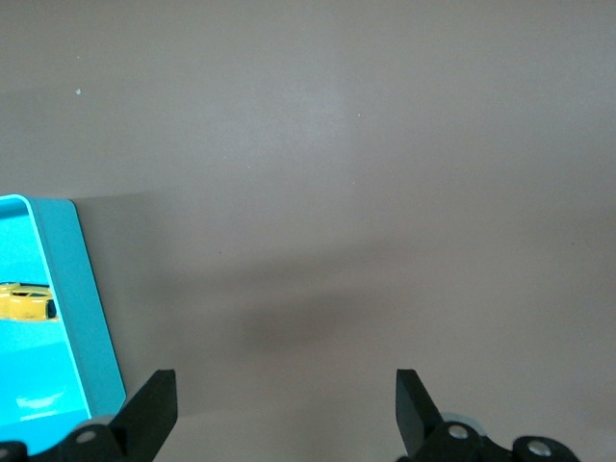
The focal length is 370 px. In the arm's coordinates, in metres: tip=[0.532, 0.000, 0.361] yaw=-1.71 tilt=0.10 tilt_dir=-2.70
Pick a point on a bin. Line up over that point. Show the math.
Bin: at (89, 306)
Going straight down, the gripper lands at: (289, 235)
Offset right in the image ≈ -0.264 m
Offset up in the image ≈ -0.081 m
Image right, in the arm's axes = (cos(yaw), sin(yaw)) = (cos(-1.71), sin(-1.71)) = (-0.139, -0.990)
Image up, in the arm's axes = (-sin(yaw), cos(yaw)) = (0.990, -0.139)
Move = offset right · image right + offset up · image up = -0.264 · (-0.139, -0.990) + (-0.081) · (0.990, -0.139) = (-0.043, 0.273) m
Goal = tip + move = (0.532, 0.000) + (-0.043, 0.273) = (0.489, 0.273) m
Length of the move = √((-0.043)² + 0.273²) = 0.276 m
Lined up already (within 0.02 m)? 0.276 ≥ 0.02, so no
